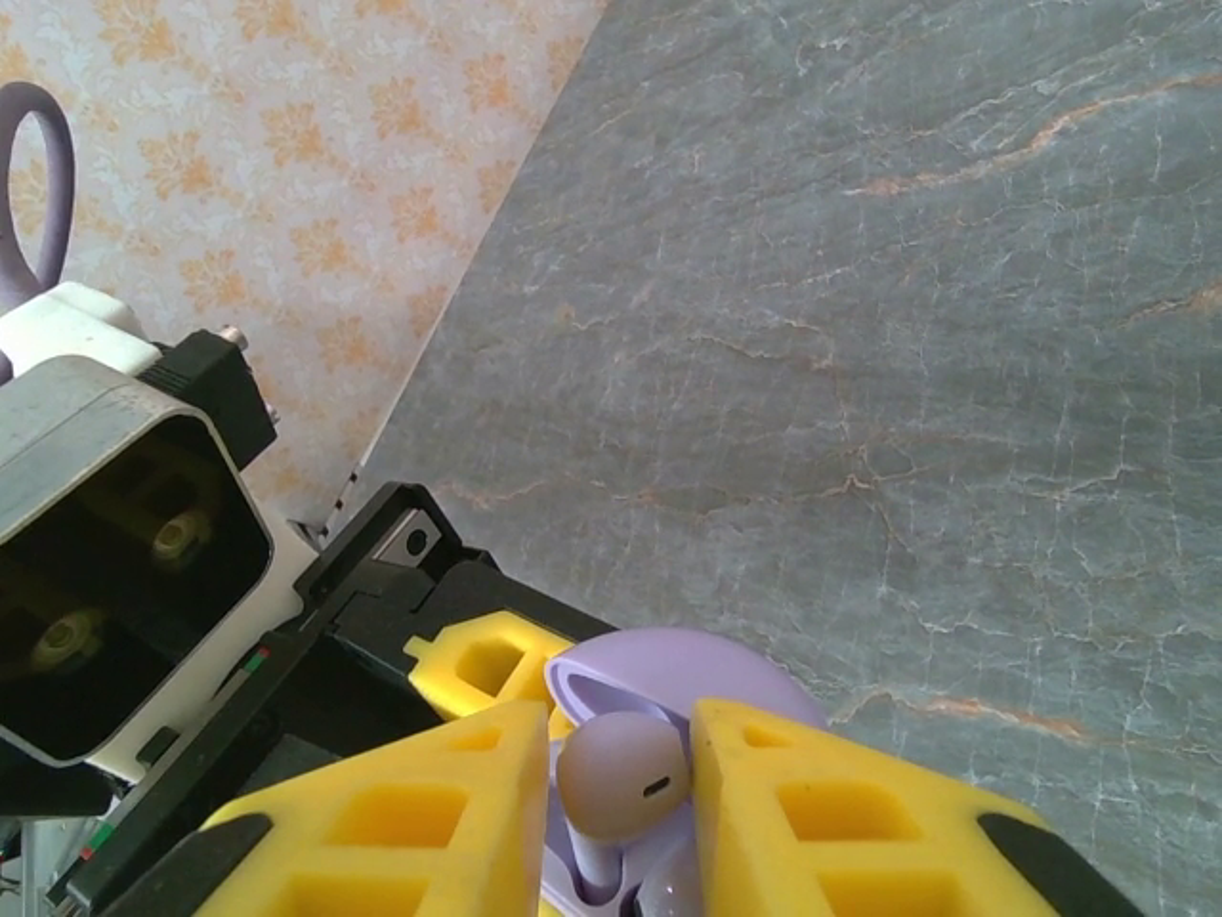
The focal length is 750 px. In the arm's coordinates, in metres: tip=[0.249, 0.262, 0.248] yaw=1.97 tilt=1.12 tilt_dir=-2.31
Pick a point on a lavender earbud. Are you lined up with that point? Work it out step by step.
Lavender earbud: pixel (621, 768)
Spot straight below the gripper: (621, 733)
Gap right in the picture ≈ 0.003 m
Gap up in the picture ≈ -0.004 m
Picture right, in the arm's axes = (cos(yaw), sin(yaw)) = (cos(1.97), sin(1.97)) = (-0.389, 0.921)
Picture up, in the arm's axes = (-sin(yaw), cos(yaw)) = (-0.921, -0.389)
Move = gap right × picture right + gap up × picture up = 0.003 × (-0.389, 0.921) + (-0.004) × (-0.921, -0.389) = (0.003, 0.004) m
Goal = tip + move = (0.249, 0.262) + (0.003, 0.004) = (0.252, 0.266) m
Length of the move = √(0.003² + 0.004²) = 0.005 m
Lined up (within 0.02 m)? 0.005 < 0.02, so yes
